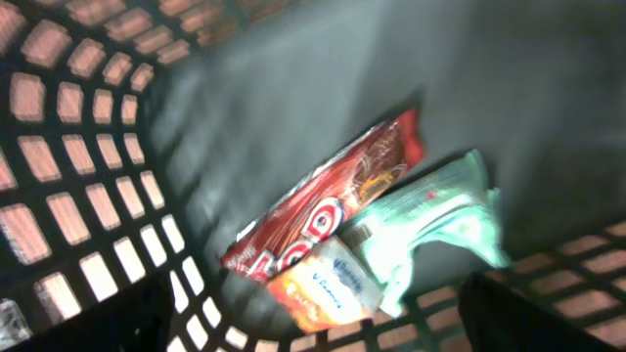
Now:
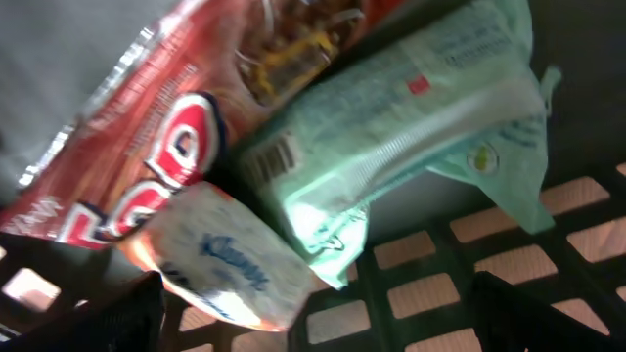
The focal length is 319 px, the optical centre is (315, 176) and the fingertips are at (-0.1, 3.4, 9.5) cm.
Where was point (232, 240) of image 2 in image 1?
[348, 264]
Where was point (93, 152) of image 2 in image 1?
[273, 227]
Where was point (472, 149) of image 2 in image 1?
[457, 223]
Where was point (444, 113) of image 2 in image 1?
[440, 207]
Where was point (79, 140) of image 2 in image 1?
[266, 221]
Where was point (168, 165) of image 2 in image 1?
[312, 232]
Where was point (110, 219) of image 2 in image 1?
[278, 260]
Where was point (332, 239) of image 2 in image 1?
[391, 277]
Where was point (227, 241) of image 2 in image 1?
[346, 263]
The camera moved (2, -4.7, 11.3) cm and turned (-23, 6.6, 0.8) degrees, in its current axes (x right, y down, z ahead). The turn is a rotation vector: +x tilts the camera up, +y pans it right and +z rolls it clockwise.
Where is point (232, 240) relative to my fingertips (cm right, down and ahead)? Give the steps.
Match in image 1: (348, 264)
Lens distortion: small
Corrected for the turn = (348, 264) rotated by (23, -6.6, -0.8) degrees = (311, 133)
Parallax in y = 133 - 240 = -107 px
Pixels from centre = 133 - 176 = -43 px
Depth = (focal length * move down - pixels from centre * move ahead) / parallax = (319 * (-4.7) - (-43) * 11.3) / (-107) = (-1499.3 - (-485.9)) / (-107) = -1013.4 / (-107) = 9.5 cm
Right of the camera = (x - centre x) * depth / focal length = (232 - 315) * 9.5 / 319 = -2.5 cm
Down from the camera = (y - centre y) * depth / focal length = (240 - 176) * 9.5 / 319 = 1.9 cm
From the fingertips = (right, down, depth) - fingertips = (-2.5, 1.9, 9.5) - (-0.1, 3.4, 9.5) = (-2.4, -1.5, 0.0) cm
Between the fingers? maybe
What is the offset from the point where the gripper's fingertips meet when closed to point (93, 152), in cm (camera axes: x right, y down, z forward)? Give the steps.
Match in image 1: (273, 227)
Lens distortion: small
Corrected for the turn = (273, 227) rotated by (23, -6.6, -0.8) degrees = (233, 97)
Parallax in x = 233 - 93 = 140 px
Pixels from centre = 233 - 315 = -82 px
Depth = (focal length * move right - pixels from centre * move ahead) / parallax = (319 * 2 - (-82) * 11.3) / 140 = (638 - (-926.6)) / 140 = 1564.6 / 140 = 11.2 cm
Right of the camera = (x - centre x) * depth / focal length = (93 - 315) * 11.2 / 319 = -7.8 cm
Down from the camera = (y - centre y) * depth / focal length = (152 - 176) * 11.2 / 319 = -0.8 cm
From the fingertips = (right, down, depth) - fingertips = (-7.8, -0.8, 11.2) - (-0.1, 3.4, 9.5) = (-7.7, -4.2, 1.7) cm
Between the fingers? no
